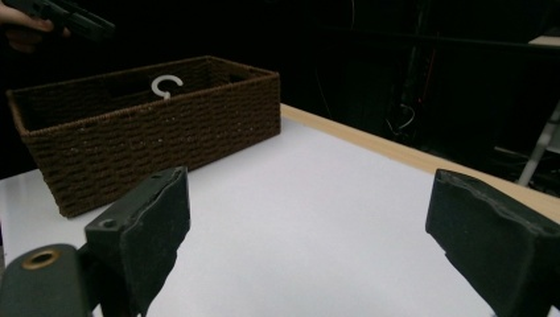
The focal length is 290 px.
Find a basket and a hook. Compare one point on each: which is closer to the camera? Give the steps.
Basket: pixel (164, 144), depth: about 42.0 cm
Hook: pixel (164, 85), depth: about 63.0 cm
Comparison: 42.0 < 63.0
Closer to the camera: basket
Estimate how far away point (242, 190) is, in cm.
42.1
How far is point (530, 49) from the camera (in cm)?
83.4
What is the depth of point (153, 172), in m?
0.424
